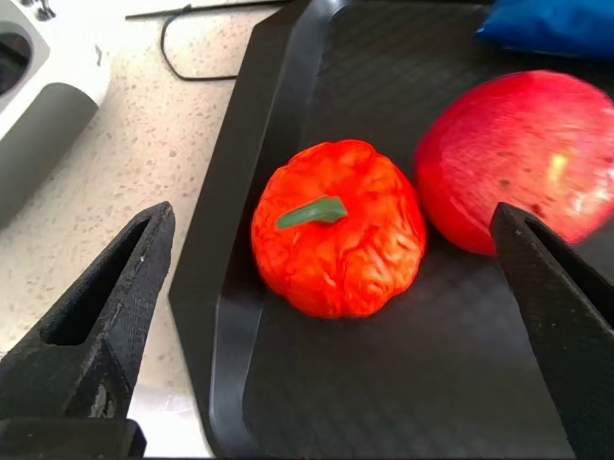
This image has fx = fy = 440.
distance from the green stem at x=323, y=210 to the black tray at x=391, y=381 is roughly 3.7 inches
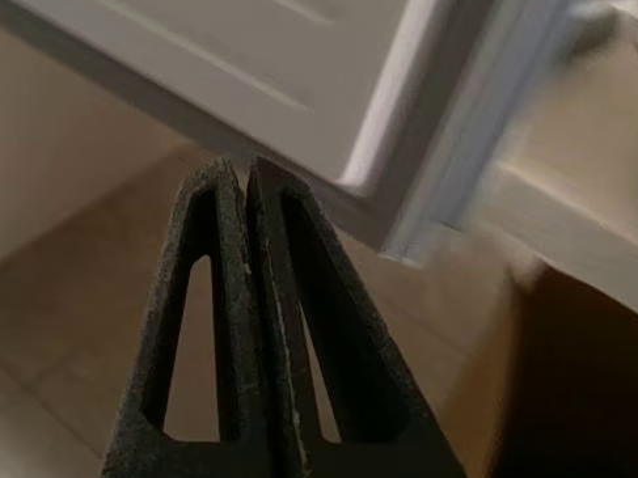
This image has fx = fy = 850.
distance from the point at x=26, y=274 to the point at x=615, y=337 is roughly 36.2 inches
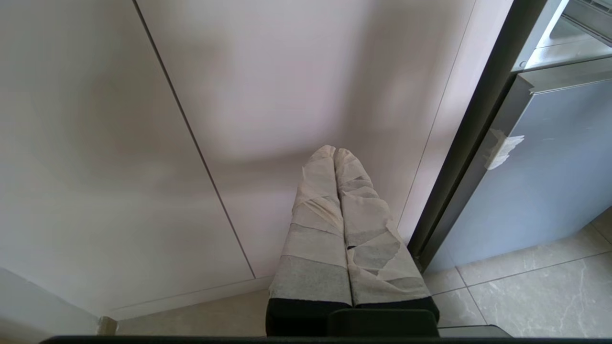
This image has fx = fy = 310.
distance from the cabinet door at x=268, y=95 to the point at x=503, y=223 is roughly 31.5 inches
